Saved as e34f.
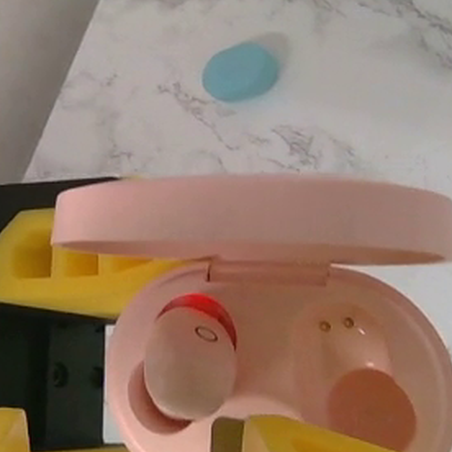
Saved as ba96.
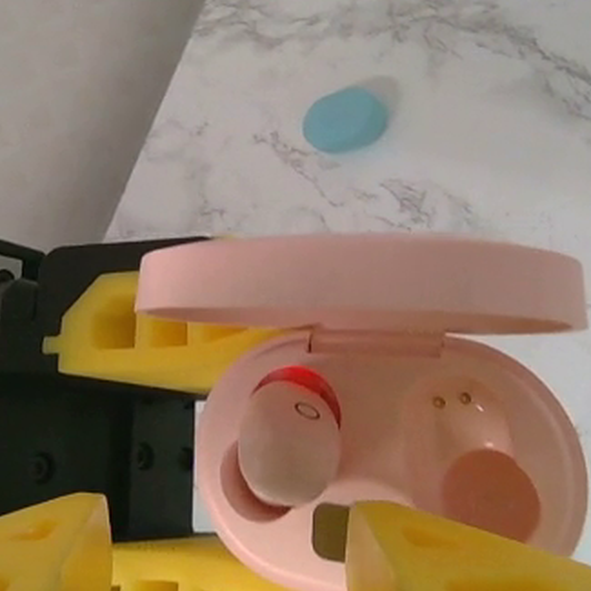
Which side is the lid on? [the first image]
right

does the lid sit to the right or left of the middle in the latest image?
right

